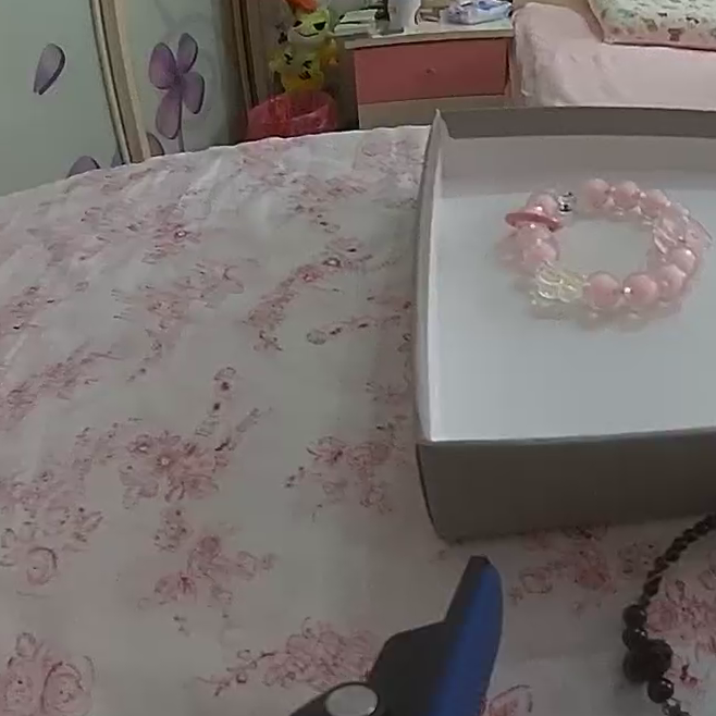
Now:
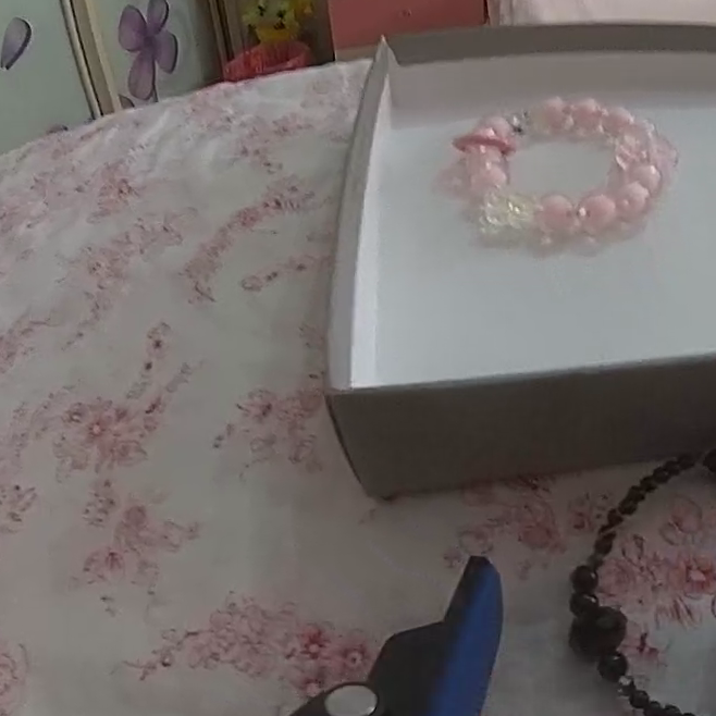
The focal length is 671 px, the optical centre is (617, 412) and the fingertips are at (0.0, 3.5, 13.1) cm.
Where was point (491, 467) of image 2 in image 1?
[549, 516]
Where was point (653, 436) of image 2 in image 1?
[693, 495]
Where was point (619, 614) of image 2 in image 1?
[665, 645]
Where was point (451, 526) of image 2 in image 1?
[513, 567]
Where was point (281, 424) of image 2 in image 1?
[351, 470]
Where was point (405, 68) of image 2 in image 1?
[455, 141]
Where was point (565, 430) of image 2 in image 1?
[621, 486]
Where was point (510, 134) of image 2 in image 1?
[557, 212]
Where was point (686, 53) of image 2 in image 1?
out of view
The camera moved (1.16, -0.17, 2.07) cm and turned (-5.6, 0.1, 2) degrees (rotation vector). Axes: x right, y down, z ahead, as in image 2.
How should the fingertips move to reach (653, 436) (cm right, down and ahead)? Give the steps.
Match in image 1: (693, 495)
Lens distortion: small
Corrected for the turn = (693, 495) rotated by (5.6, -0.1, -2) degrees = (693, 426)
Disparity in x = 693 - 653 = 40 px
Pixels from centre = 693 - 617 = 76 px
Depth = (focal length * move right - pixels from centre * move ahead) / disparity = (671 * 1.16 - 76 * 2.07) / 40 = (778.36 - 157.32) / 40 = 621.04 / 40 = 15.5 cm
Right of the camera = (x - centre x) * depth / focal length = (653 - 617) * 15.5 / 671 = 0.8 cm
Down from the camera = (y - centre y) * depth / focal length = (436 - 412) * 15.5 / 671 = 0.6 cm
Offset = (right, down, depth) - fingertips = (0.8, 0.6, 15.5) - (0.0, 3.5, 13.1) = (0.8, -2.9, 2.4) cm
If I closed now, would that point be between the fingertips? no
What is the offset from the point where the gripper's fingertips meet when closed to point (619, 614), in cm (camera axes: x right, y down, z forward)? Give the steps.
Match in image 1: (665, 645)
Lens distortion: small
Corrected for the turn = (665, 645) rotated by (5.6, -0.1, -2) degrees = (669, 572)
Disparity in x = 669 - 619 = 50 px
Pixels from centre = 669 - 617 = 52 px
Depth = (focal length * move right - pixels from centre * move ahead) / disparity = (671 * 1.16 - 52 * 2.07) / 50 = (778.36 - 107.64) / 50 = 670.72 / 50 = 13.4 cm
Right of the camera ≈ 0.0 cm
Down from the camera ≈ 4.2 cm
Offset = (right, down, depth) - fingertips = (0.0, 4.2, 13.4) - (0.0, 3.5, 13.1) = (0.0, 0.7, 0.3) cm
If I closed now, would that point be between the fingertips? yes
